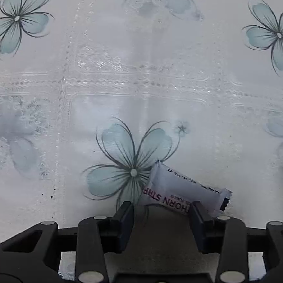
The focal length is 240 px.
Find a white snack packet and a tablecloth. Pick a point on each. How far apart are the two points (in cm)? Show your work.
White snack packet: at (183, 194), depth ≈ 17.7 cm
Tablecloth: at (160, 76), depth ≈ 18.1 cm
Difference in the image plane ≈ 9.2 cm
Depth difference = 18.1 - 17.7 = 0.4 cm
Straight-line distance = √(difference in the image plane² + depth difference²) = √(9.2² + 0.4²) = 9.2 cm
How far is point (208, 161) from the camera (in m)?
0.184
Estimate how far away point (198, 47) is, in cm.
18.4
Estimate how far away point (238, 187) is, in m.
0.186
